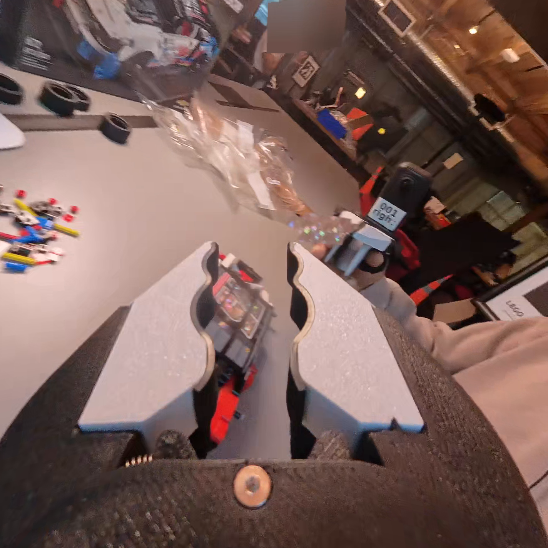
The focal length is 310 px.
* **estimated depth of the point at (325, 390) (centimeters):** 7.1
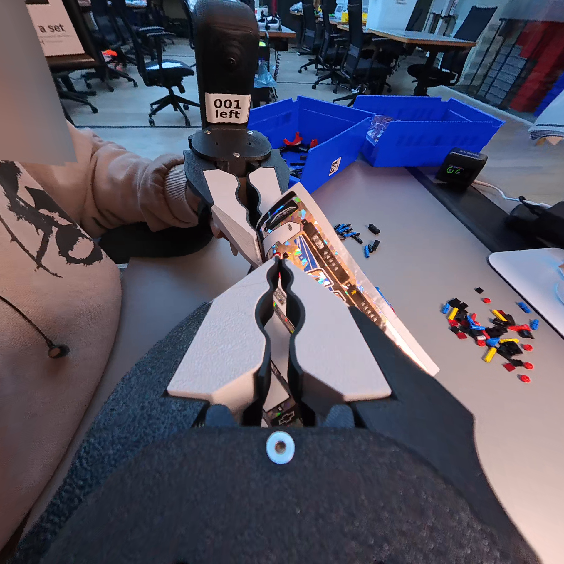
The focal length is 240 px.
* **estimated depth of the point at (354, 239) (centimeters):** 40.4
